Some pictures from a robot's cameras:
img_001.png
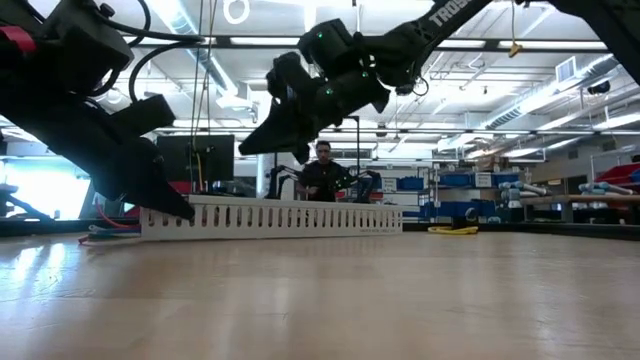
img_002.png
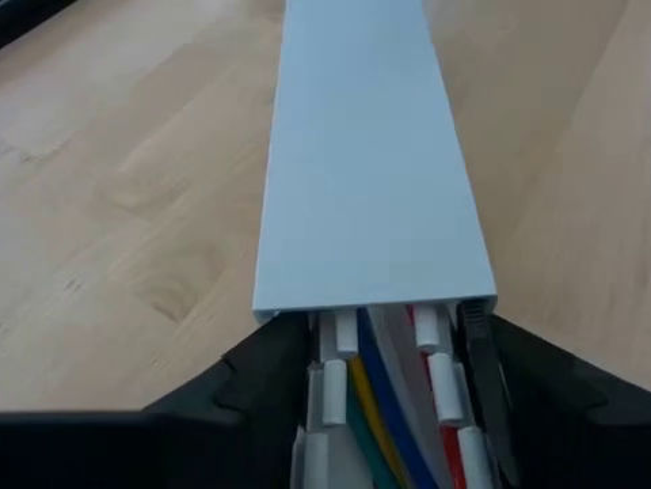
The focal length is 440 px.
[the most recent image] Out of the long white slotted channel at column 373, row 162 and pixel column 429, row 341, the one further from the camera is the long white slotted channel at column 373, row 162.
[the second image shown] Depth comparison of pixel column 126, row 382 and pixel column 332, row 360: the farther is pixel column 126, row 382.
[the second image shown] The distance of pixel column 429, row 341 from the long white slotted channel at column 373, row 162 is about 5.1 centimeters.
